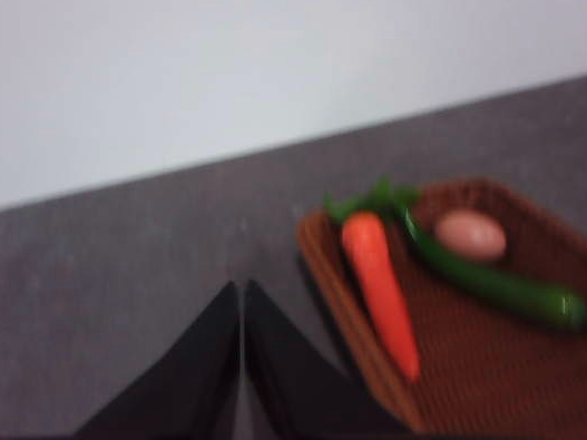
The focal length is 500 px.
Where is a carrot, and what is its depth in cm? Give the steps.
Position in the image: (381, 290)
Opposite edges: (356, 214), (404, 376)
Apparent size = sqrt((404 - 356)^2 + (376 - 214)^2) = 169 px
Real size ≈ 13.4 cm
Depth = focal length * real size / apparent size = 500 * 13.4 / 169 = 39.6 cm
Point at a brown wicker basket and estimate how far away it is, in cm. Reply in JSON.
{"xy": [479, 374], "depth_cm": 34.8}
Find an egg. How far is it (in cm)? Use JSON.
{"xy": [470, 235], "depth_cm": 42.9}
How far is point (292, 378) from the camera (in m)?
0.079
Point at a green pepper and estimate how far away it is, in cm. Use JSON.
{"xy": [490, 279], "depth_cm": 38.9}
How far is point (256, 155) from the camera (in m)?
0.771
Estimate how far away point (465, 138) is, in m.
0.696
